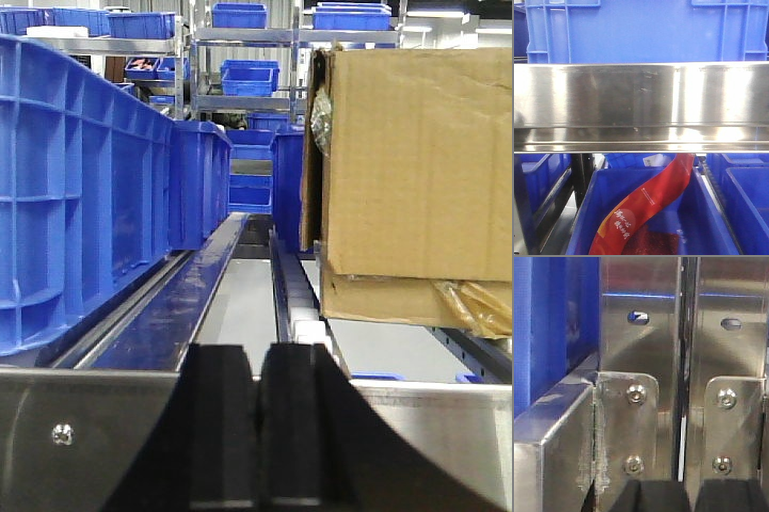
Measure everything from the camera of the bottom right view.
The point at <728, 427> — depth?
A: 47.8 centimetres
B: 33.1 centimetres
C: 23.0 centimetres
B
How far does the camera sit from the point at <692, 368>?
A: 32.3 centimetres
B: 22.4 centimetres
A
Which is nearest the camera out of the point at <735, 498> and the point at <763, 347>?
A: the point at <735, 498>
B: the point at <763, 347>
A
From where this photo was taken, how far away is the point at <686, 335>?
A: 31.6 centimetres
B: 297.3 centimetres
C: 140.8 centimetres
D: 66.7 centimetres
A
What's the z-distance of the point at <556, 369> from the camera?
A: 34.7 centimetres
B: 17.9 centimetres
A
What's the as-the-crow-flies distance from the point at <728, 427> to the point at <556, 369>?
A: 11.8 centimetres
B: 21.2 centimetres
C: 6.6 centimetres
A
